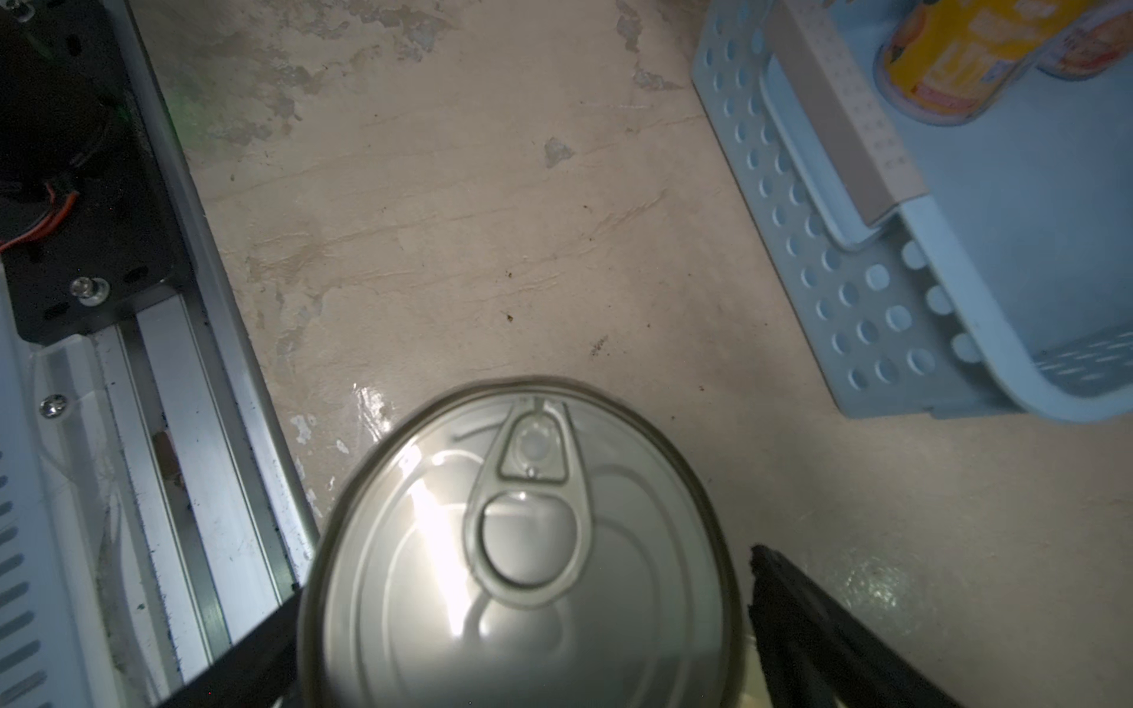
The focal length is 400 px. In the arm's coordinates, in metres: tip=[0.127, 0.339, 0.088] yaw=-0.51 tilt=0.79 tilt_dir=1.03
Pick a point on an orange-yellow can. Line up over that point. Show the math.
Orange-yellow can: pixel (953, 55)
Going straight down, the gripper lands at: (562, 578)
Gap right in the image ≈ 0.189 m
Gap up in the image ≈ 0.209 m
Image right, in the arm's axes = (cos(yaw), sin(yaw)) = (cos(-0.51), sin(-0.51)) = (0.873, -0.488)
Image up, in the arm's axes = (-sin(yaw), cos(yaw)) = (0.488, 0.873)
Move = gap right * image right + gap up * image up = 0.189 * (0.873, -0.488) + 0.209 * (0.488, 0.873) = (0.267, 0.090) m
Goal = tip + move = (0.127, 0.339) + (0.267, 0.090) = (0.394, 0.429) m
Length of the move = sqrt(0.267^2 + 0.090^2) = 0.282 m
Lined up to begin with (within 0.02 m)? 0.282 >= 0.02, so no
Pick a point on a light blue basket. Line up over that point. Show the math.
Light blue basket: pixel (965, 303)
Going straight down, the gripper lands at: (562, 578)
Gap right in the image ≈ 0.108 m
Gap up in the image ≈ 0.065 m
Image right, in the arm's axes = (cos(yaw), sin(yaw)) = (cos(-0.51), sin(-0.51)) = (0.873, -0.488)
Image up, in the arm's axes = (-sin(yaw), cos(yaw)) = (0.488, 0.873)
Move = gap right * image right + gap up * image up = 0.108 * (0.873, -0.488) + 0.065 * (0.488, 0.873) = (0.126, 0.004) m
Goal = tip + move = (0.127, 0.339) + (0.126, 0.004) = (0.253, 0.343) m
Length of the move = sqrt(0.126^2 + 0.004^2) = 0.126 m
Lined up to begin with (within 0.02 m)? 0.126 >= 0.02, so no
